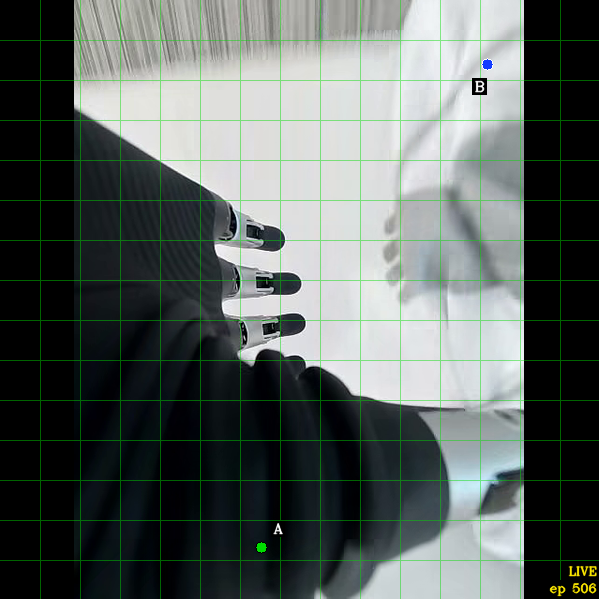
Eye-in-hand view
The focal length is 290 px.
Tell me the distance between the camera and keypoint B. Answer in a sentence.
I'd estimate 16.3 cm.
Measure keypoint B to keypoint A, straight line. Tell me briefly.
23.4 cm
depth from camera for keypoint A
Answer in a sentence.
It's roughly 4.2 cm from the lens.
